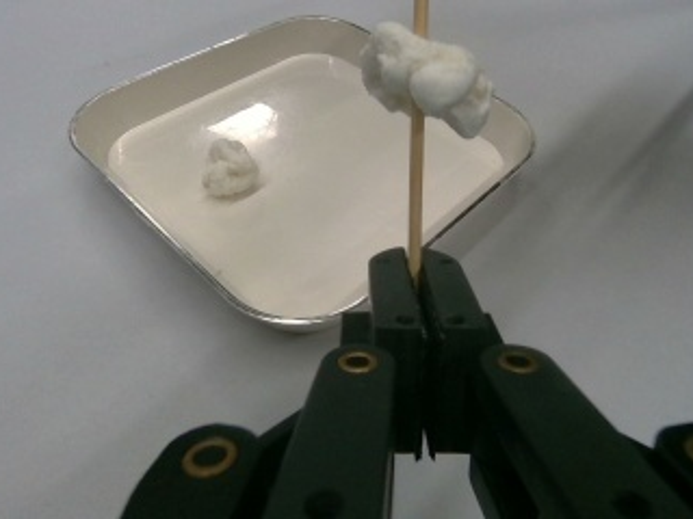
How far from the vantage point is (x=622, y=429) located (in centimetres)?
13.8

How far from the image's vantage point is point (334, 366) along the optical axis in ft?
0.233

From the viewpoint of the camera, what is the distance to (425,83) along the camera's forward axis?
9.2 centimetres

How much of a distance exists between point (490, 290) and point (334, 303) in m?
0.057

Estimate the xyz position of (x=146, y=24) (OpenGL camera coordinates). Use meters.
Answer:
(-0.117, 0.137, -0.276)

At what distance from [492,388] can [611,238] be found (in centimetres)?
15.0

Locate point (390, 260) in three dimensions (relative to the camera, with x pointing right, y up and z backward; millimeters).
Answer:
(10, 0, -105)

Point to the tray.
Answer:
(278, 238)

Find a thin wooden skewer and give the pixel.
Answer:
(419,184)

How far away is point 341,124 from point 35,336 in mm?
147

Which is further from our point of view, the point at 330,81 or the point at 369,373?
the point at 330,81

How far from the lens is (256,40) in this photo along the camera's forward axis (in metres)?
0.238

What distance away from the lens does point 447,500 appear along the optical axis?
125 millimetres

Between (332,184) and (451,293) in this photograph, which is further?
(332,184)

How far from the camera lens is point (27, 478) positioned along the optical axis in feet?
0.412

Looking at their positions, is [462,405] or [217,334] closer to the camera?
[462,405]

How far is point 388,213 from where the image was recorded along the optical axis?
0.187 m

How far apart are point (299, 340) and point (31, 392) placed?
0.261ft

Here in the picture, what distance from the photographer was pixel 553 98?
0.246 m
